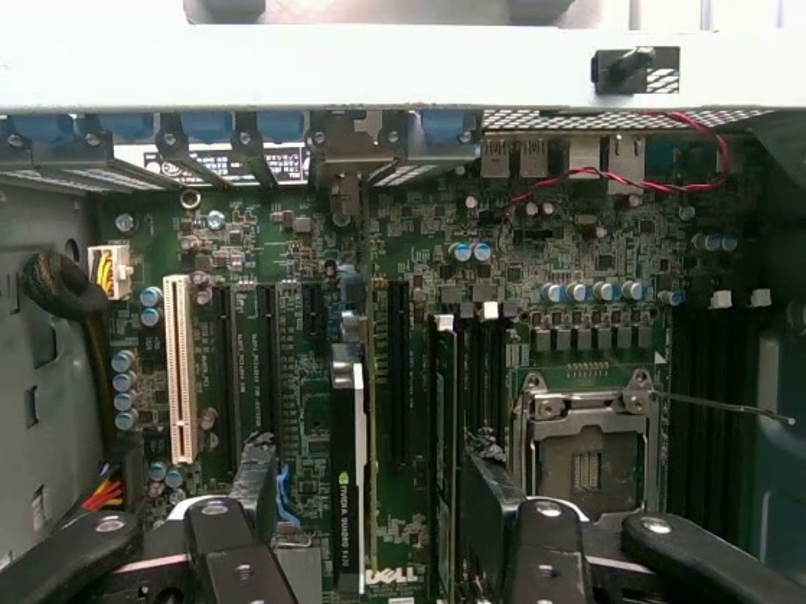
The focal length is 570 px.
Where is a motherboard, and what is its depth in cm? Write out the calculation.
Location: (457, 313)
Edge pixels: (117, 424), (671, 345)
Apparent size = sqrt((671 - 117)^2 + (424 - 345)^2) = 560 px
Actual size ≈ 27.2 cm
Distance from the camera = focal length * actual size / apparent size = 570 * 27.2 / 560 = 27.7 cm
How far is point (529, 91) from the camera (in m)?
0.118
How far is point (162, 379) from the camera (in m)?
0.267
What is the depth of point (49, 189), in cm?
22.0
